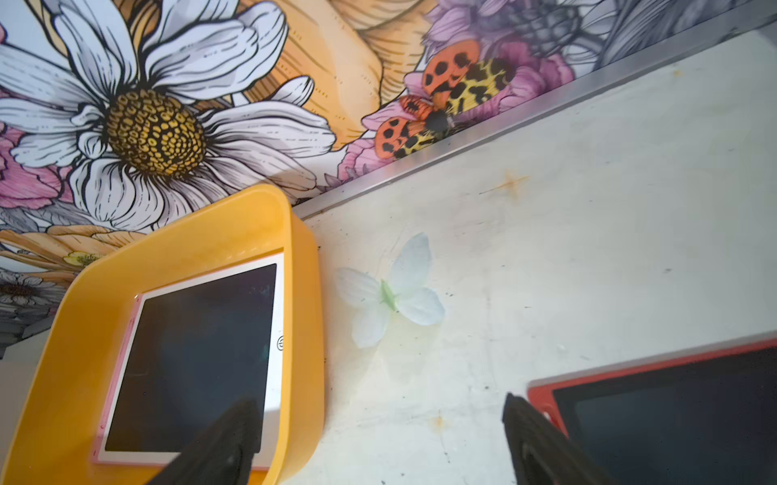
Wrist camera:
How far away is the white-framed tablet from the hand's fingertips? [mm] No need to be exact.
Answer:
315 mm
